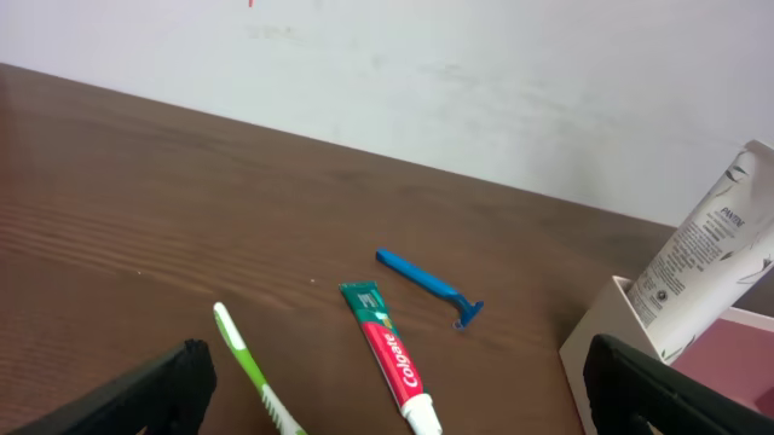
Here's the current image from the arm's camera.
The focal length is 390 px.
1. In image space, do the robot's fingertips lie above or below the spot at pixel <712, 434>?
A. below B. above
B
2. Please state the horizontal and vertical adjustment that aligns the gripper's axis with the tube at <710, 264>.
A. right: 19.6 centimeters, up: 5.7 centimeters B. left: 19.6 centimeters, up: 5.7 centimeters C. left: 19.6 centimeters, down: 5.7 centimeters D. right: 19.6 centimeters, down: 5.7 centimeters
D
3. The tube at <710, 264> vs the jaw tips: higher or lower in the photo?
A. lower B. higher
B
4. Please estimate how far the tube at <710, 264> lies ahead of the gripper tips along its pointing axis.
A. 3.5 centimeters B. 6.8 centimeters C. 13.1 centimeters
C
